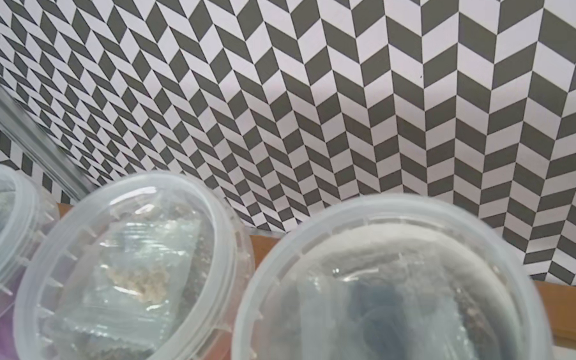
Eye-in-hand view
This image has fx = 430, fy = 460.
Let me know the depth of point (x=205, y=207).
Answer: Depth: 12.7 cm.
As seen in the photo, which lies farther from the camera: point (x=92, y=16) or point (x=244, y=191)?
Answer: I'd go with point (x=244, y=191).
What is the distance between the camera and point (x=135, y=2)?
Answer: Estimated at 40.7 cm.
